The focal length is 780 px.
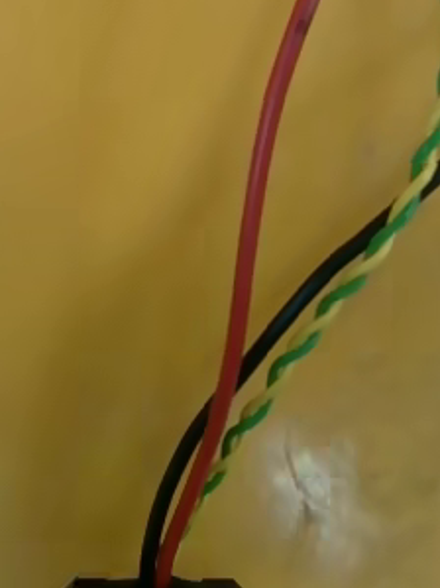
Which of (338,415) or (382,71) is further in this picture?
(338,415)

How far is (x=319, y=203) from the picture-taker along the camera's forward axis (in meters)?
0.097

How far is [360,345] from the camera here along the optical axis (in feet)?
0.350

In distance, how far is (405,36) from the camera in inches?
3.53

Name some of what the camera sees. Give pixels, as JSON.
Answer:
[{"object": "cables", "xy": [270, 128]}]

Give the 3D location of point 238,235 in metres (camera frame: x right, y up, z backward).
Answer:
(0.002, 0.007, -0.097)

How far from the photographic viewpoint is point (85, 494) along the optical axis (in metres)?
0.113

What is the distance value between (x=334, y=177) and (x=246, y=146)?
0.039 feet

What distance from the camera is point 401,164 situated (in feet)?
0.316

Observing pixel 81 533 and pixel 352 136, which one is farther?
pixel 81 533

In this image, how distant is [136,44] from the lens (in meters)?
0.087

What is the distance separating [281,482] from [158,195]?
0.154 ft

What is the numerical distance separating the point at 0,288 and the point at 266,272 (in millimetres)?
34

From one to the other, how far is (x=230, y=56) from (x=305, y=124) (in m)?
0.012

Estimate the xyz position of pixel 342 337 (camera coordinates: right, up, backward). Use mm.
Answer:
(16, -6, -106)

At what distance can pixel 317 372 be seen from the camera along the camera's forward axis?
10.8 centimetres

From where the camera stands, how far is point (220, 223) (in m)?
0.097
